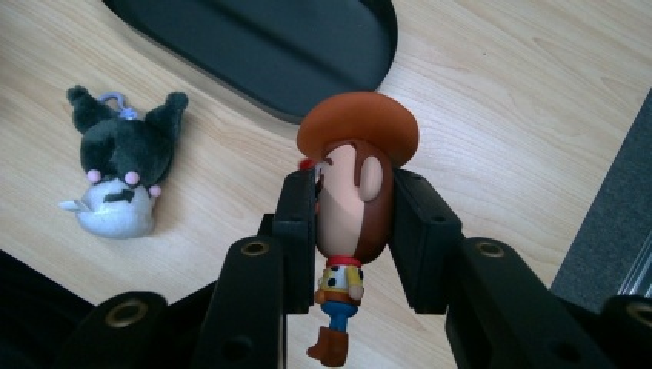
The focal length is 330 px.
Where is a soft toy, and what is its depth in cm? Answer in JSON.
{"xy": [128, 143], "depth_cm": 26.4}
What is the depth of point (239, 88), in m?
0.299
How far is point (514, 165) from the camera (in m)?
0.314
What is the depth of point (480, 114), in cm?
31.7
